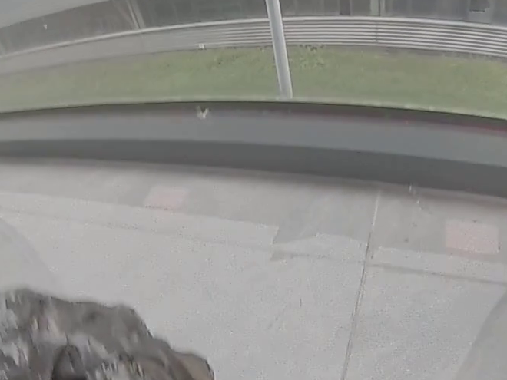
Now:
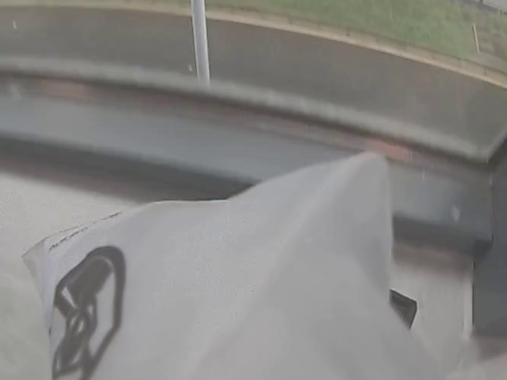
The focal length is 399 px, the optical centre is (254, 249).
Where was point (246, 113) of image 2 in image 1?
[393, 114]
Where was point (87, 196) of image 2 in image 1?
[271, 184]
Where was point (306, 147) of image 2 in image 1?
[442, 132]
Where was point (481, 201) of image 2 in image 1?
out of view
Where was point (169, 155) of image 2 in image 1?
[341, 144]
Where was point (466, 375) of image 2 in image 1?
out of view
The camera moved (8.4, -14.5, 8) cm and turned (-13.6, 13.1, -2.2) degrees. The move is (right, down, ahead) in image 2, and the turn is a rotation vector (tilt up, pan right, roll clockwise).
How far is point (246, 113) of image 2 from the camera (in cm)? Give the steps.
Same point in image 1: (393, 114)
Lens distortion: too large to triangulate
Estimated depth ≈ 37.3 cm
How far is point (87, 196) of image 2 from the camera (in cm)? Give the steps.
Same point in image 1: (271, 184)
Lens distortion: too large to triangulate
Estimated depth ≈ 38.5 cm
